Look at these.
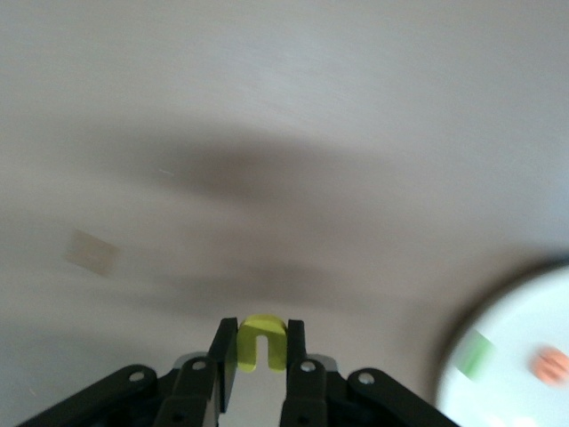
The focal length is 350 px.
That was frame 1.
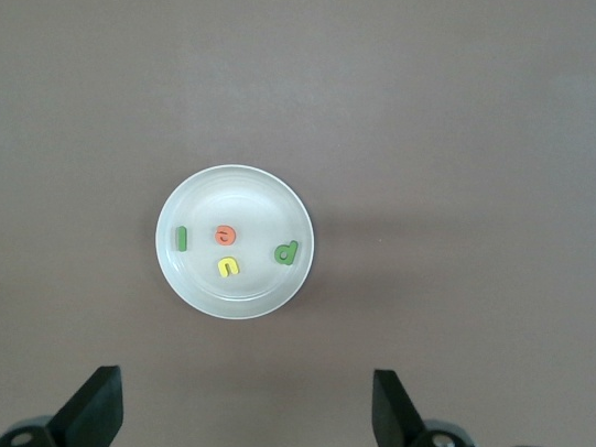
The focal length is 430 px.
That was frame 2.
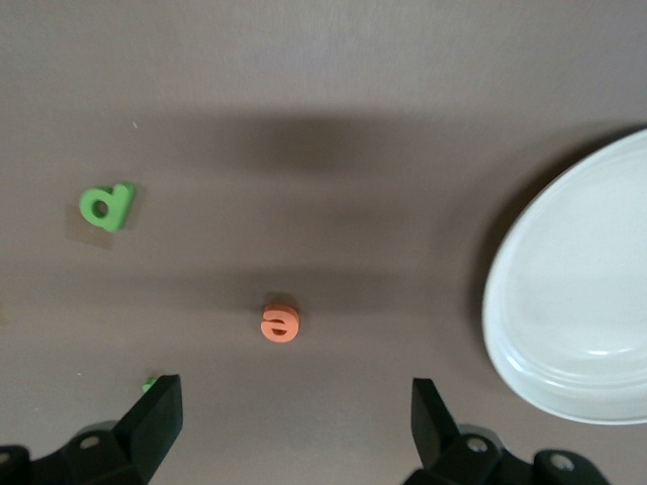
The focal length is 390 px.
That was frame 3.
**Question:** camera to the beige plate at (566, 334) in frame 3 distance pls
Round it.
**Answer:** It's roughly 0.26 m from the lens.

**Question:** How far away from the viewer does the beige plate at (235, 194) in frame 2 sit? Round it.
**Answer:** Looks like 0.54 m.

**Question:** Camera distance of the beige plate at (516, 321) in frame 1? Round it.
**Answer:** About 0.24 m.

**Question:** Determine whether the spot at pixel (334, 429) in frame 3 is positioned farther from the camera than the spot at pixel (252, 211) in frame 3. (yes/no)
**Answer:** yes

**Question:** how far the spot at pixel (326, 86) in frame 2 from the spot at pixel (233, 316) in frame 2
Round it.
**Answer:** Roughly 0.31 m.

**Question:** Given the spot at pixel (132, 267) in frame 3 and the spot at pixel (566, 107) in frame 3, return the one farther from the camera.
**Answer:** I think the spot at pixel (132, 267) in frame 3.

